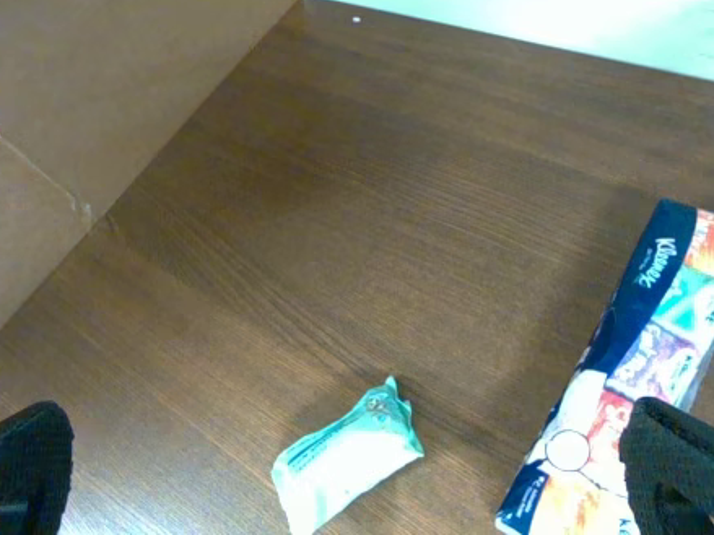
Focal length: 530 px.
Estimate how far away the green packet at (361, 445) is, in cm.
38.1
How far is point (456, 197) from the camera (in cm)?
51.1
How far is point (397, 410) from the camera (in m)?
0.392
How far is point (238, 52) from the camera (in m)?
0.689
